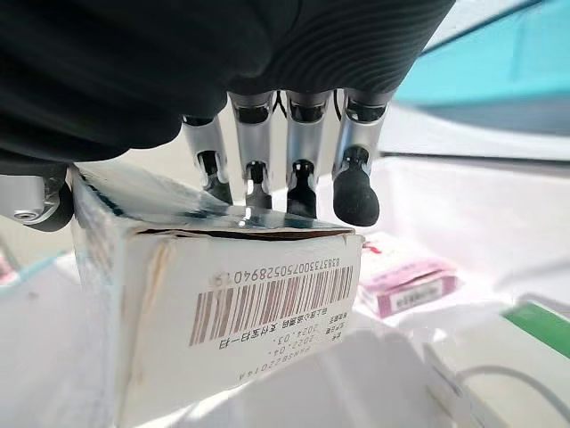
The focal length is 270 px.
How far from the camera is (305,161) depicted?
13.5cm

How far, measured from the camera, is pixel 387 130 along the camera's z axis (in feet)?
0.927

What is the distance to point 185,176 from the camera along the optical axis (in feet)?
1.756

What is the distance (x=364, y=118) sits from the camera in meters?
0.112

